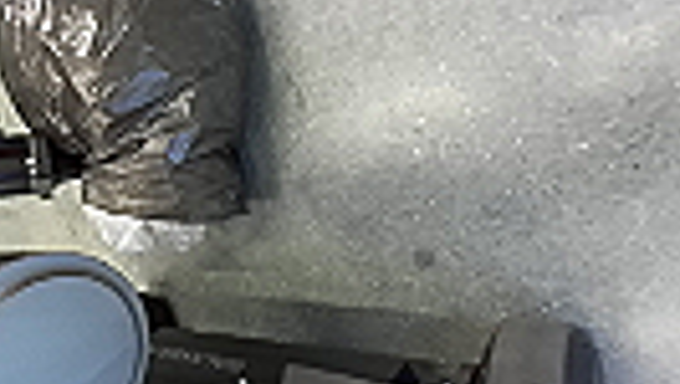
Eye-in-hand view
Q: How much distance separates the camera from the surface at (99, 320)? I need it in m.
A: Looks like 0.328 m.
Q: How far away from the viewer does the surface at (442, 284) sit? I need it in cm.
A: It's 46.7 cm away.
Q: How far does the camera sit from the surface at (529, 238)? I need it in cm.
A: Approximately 41.4 cm.
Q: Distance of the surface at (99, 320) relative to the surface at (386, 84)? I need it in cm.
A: approx 32.0 cm
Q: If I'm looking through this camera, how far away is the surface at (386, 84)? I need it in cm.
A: Around 45.4 cm.
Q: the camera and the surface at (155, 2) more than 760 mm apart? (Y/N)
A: N.
